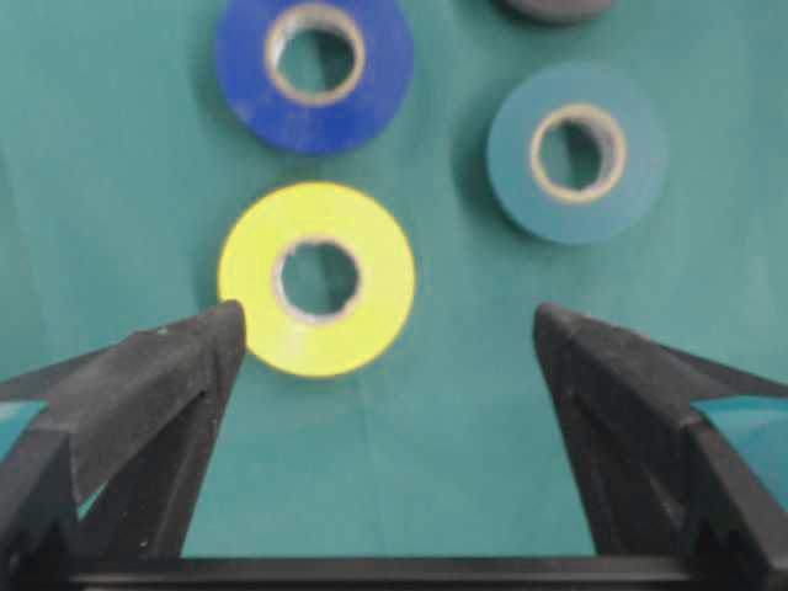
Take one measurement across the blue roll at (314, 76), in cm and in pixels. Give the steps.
True span ≈ 7.3 cm
Edges: (219, 76), (410, 76)
Span in the image = 410 - 219 = 191 px
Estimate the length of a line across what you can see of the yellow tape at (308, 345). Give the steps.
True span ≈ 7.4 cm
Edges: (270, 195), (367, 361)
Span in the image = sqrt((367 - 270)^2 + (361 - 195)^2) = 192 px
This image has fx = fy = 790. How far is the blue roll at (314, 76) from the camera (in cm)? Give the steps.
Distance = focal length * true span / span in the image = 790 * 7.3 / 191 = 30.2 cm
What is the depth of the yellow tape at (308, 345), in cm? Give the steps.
Distance = focal length * true span / span in the image = 790 * 7.4 / 192 = 30.4 cm
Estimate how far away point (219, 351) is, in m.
0.145
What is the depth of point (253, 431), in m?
0.322
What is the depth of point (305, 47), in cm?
31.6
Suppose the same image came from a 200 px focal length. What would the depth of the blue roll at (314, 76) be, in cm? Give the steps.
Distance = focal length * true span / span in the image = 200 * 7.3 / 191 = 7.6 cm
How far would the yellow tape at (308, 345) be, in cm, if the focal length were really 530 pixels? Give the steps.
Distance = focal length * true span / span in the image = 530 * 7.4 / 192 = 20.4 cm
